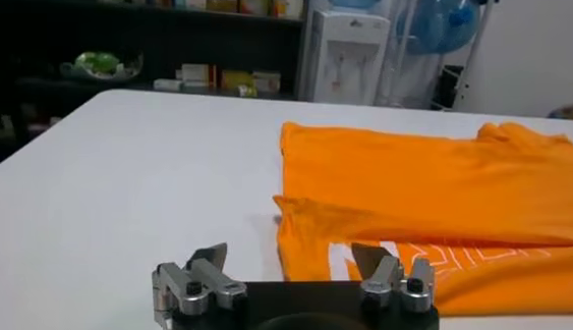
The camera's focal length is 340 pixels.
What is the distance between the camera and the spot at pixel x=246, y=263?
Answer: Maybe 25.3 cm.
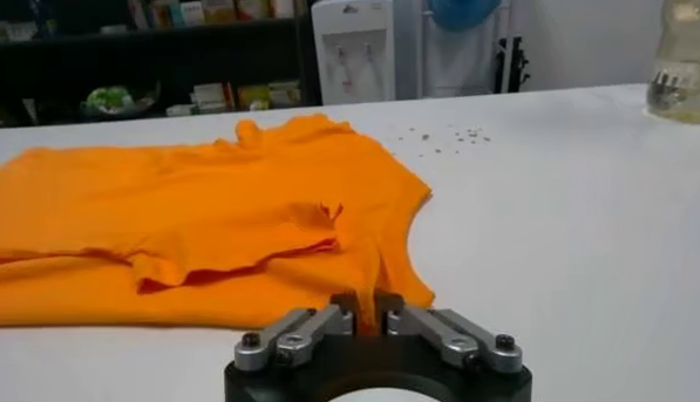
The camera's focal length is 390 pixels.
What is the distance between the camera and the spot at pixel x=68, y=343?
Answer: Maybe 23.3 cm.
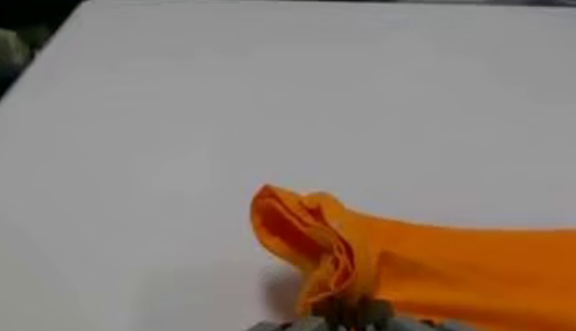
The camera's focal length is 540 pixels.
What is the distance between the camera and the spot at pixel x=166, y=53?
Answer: Maybe 51.8 cm.
